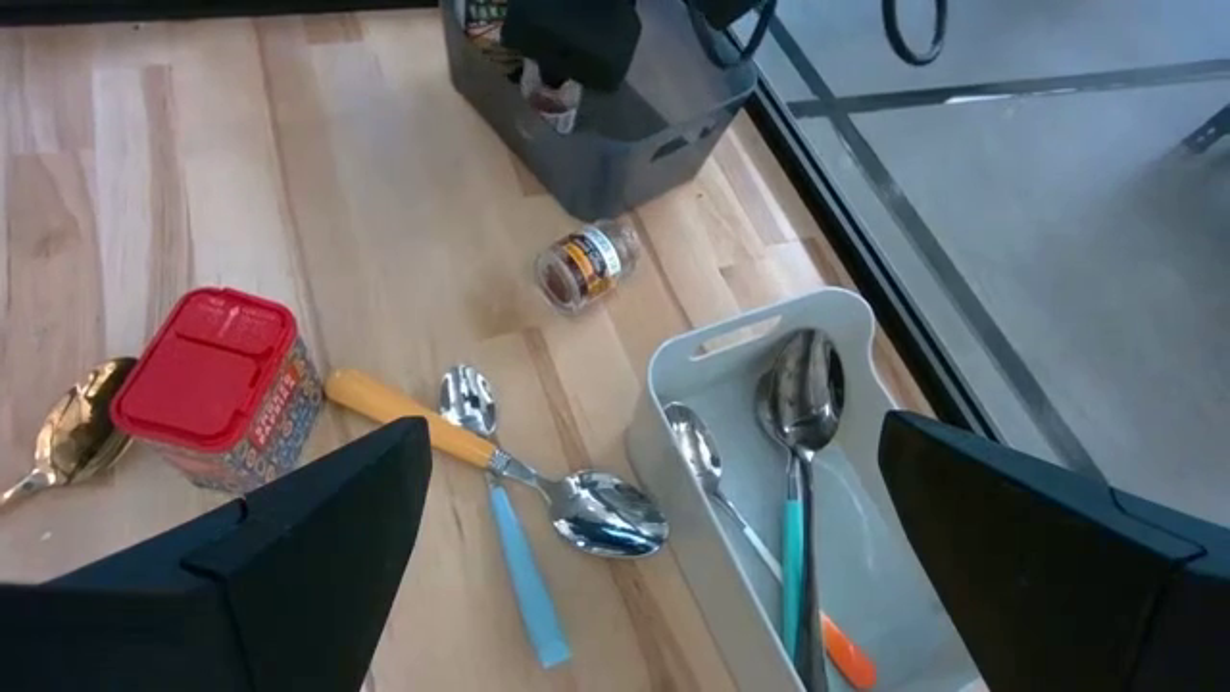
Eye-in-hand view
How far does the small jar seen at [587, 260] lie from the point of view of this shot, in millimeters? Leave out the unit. 358
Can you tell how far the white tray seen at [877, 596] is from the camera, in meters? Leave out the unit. 0.335
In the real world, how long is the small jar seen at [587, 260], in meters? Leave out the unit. 0.063
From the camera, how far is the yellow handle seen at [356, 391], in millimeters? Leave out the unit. 321
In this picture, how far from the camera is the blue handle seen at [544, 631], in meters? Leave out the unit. 0.284
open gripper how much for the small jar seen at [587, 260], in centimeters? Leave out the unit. 3.9
